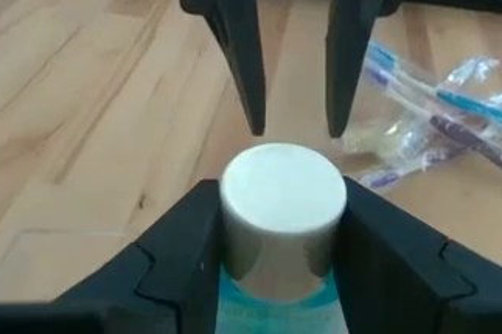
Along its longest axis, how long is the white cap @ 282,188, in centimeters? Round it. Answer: 3 cm
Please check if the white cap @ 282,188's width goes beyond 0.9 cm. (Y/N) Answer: Y
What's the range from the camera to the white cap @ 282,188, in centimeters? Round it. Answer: 9 cm
